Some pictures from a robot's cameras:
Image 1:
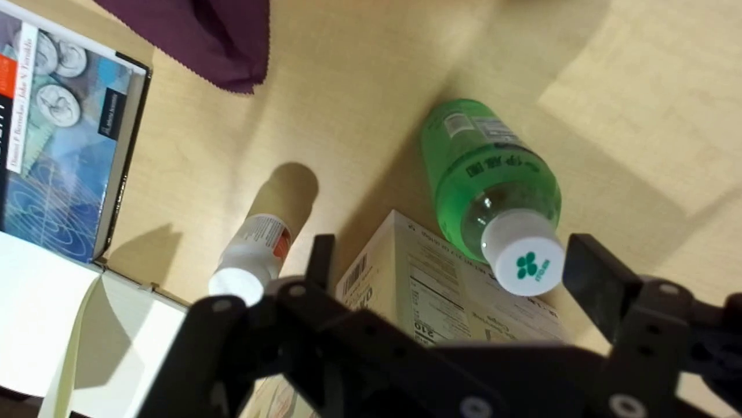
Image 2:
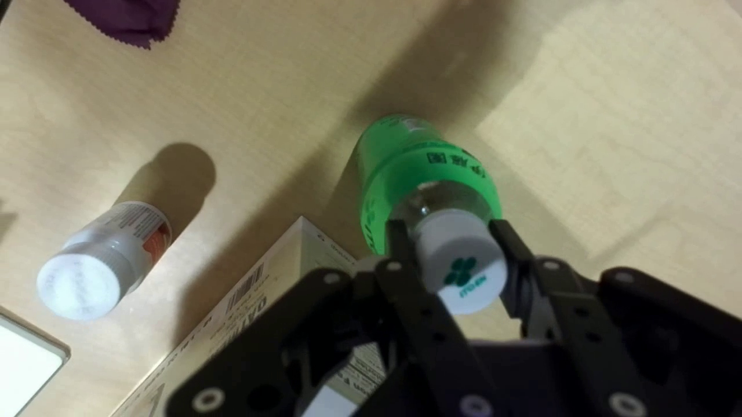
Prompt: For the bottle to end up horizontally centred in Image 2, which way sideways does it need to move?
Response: Right

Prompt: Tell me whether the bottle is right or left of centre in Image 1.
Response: Right

